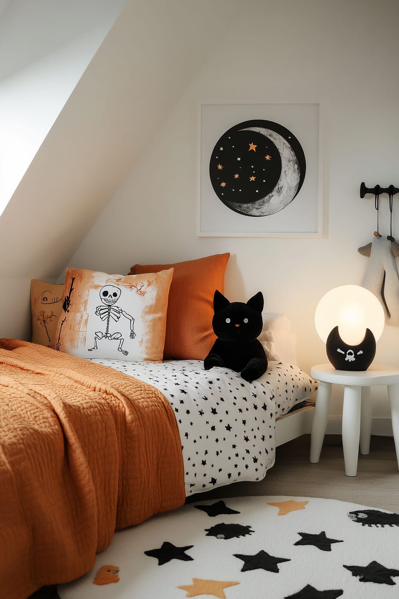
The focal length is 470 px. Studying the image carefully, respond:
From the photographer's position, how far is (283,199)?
8.21 feet

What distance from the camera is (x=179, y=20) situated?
2.11 meters

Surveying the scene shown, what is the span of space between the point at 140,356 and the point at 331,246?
1.18 metres

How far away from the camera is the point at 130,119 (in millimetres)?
2307

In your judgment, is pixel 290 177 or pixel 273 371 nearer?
pixel 273 371

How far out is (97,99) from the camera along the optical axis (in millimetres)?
1976

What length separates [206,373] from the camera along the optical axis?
5.87ft

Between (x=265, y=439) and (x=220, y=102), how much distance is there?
1.76m

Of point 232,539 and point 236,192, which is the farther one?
point 236,192

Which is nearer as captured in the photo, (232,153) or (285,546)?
(285,546)

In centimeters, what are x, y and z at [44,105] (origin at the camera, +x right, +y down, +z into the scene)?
(-61, -76, 186)

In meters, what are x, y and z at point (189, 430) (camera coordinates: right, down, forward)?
(-0.03, 0.43, 1.55)

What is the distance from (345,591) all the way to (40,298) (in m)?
1.86

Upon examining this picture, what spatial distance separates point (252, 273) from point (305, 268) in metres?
0.28

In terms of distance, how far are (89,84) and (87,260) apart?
43.4 inches

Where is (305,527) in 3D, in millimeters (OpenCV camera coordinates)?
(331, 716, 1479)

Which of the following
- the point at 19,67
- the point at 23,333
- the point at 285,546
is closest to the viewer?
the point at 285,546

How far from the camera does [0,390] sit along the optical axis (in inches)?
55.3

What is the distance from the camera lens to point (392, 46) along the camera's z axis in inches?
95.2

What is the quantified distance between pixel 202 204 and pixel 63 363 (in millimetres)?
1223

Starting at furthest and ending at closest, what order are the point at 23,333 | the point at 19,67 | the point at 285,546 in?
the point at 23,333 → the point at 19,67 → the point at 285,546

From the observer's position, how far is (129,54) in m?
1.95

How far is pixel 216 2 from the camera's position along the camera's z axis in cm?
227
